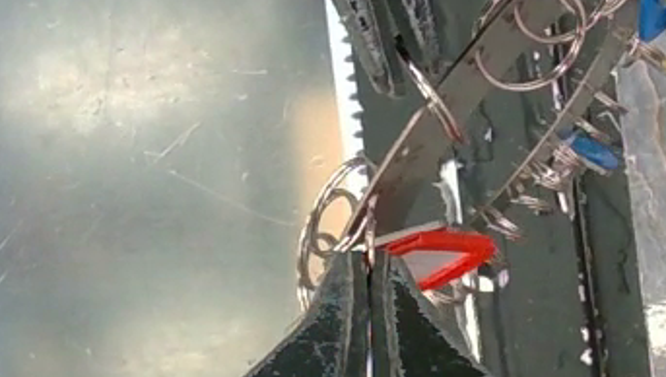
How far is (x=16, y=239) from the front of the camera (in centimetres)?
61.5

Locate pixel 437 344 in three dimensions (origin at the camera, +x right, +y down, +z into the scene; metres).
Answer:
(0.013, 0.019, 0.100)

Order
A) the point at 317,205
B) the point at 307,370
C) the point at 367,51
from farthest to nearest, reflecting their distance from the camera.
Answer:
the point at 317,205
the point at 367,51
the point at 307,370

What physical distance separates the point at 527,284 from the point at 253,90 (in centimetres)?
20.1

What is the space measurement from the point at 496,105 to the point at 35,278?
0.358m

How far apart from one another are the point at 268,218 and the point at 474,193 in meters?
0.134

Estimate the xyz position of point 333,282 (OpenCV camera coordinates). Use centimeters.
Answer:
(0.0, 1.4, 12.8)

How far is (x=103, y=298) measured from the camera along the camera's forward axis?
22.83 inches

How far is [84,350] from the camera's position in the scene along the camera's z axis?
590 mm

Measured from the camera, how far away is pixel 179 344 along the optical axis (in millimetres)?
551

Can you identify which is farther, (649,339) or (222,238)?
(222,238)

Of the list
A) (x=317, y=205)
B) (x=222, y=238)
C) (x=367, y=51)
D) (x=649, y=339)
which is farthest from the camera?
(x=222, y=238)

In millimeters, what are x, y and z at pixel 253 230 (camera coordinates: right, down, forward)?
(-48, 25, 519)

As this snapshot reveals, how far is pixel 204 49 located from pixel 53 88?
0.428 feet

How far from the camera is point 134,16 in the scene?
1.816 ft

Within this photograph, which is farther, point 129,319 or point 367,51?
point 129,319

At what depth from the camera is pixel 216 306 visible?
1.758 ft

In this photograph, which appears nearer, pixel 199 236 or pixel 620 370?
pixel 620 370

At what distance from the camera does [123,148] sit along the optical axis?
56.4cm

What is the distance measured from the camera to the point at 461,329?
45.4 centimetres

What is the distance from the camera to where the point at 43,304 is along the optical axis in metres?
0.606

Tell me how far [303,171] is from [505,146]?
0.409 feet

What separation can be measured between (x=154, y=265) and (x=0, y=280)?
5.66 inches
